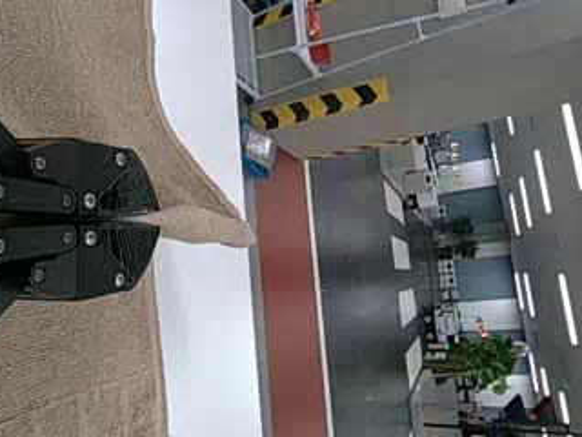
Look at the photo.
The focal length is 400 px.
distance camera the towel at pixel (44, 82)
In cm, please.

Depth: 23.9 cm.

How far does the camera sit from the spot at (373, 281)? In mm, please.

I'd estimate 4832 mm.

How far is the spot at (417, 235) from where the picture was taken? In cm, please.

Approximately 940.5 cm.

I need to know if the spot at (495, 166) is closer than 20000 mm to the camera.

Yes

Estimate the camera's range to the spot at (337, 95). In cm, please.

Depth: 210.6 cm.

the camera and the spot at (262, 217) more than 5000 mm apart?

No

